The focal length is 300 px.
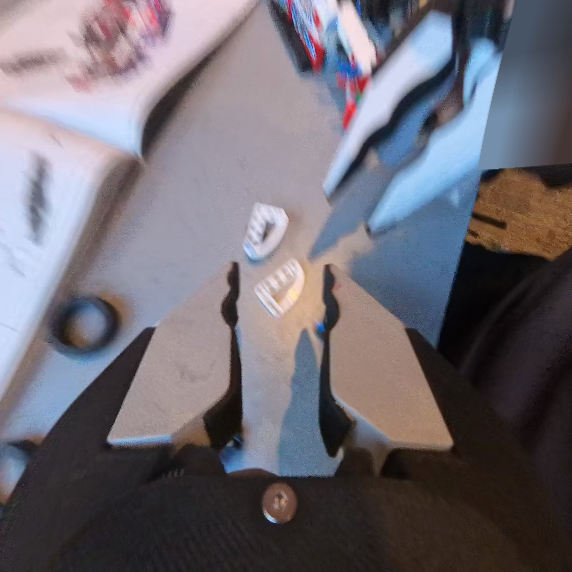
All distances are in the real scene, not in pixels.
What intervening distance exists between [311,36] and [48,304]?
12.03 inches

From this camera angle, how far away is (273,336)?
21.3cm

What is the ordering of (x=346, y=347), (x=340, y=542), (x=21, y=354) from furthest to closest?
1. (x=21, y=354)
2. (x=346, y=347)
3. (x=340, y=542)

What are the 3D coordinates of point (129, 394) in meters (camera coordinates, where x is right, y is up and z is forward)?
(-0.038, -0.026, 0.071)

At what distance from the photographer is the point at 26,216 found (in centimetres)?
20.9

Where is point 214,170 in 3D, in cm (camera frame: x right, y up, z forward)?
(-6.1, 9.7, 25.4)

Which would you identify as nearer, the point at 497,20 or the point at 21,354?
the point at 497,20

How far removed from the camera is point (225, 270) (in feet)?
0.400

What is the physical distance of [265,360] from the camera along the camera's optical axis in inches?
8.17

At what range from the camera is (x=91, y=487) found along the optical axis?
0.054 meters

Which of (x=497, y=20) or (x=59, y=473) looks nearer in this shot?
(x=59, y=473)

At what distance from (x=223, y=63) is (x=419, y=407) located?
1.110ft

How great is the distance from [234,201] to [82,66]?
0.188 metres

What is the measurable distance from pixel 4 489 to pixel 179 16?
41.8 cm

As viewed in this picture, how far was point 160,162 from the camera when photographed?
25.5cm

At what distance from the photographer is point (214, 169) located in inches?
10.01

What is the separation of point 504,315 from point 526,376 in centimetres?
7.2

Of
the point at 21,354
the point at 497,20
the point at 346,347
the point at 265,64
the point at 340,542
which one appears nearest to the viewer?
the point at 340,542

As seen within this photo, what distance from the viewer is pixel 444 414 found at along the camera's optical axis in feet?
0.221

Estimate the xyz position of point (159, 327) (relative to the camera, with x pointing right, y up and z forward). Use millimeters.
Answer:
(-40, -13, 92)

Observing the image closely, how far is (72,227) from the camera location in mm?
207

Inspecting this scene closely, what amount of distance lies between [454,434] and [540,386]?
0.711 ft

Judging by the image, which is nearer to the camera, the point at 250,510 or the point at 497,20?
the point at 250,510
